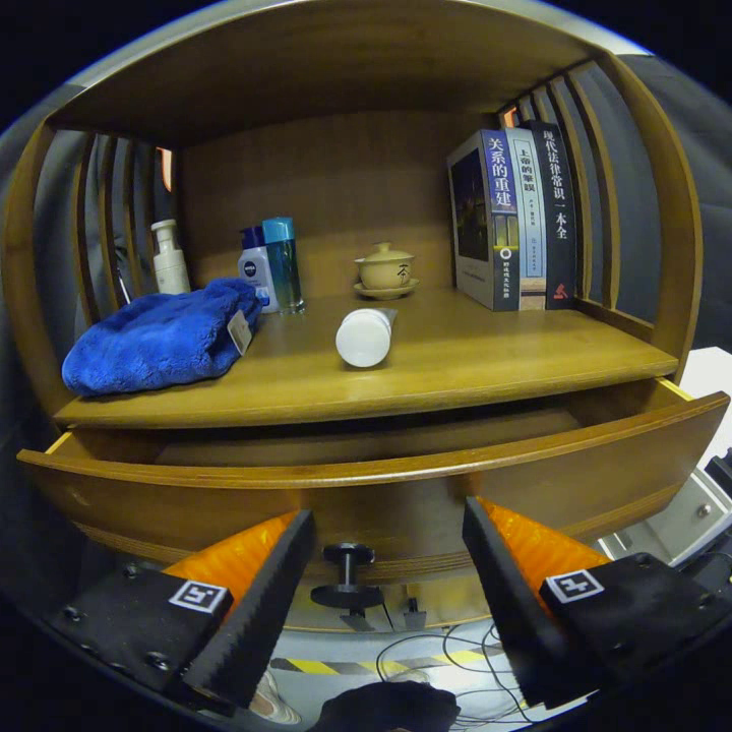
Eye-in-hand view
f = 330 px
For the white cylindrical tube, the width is 3.8 cm.
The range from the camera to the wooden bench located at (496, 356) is 24.2 cm.
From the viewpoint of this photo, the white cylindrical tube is 22.8 cm away.
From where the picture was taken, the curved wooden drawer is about 13.3 cm away.
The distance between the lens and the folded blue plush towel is 22.1 cm.
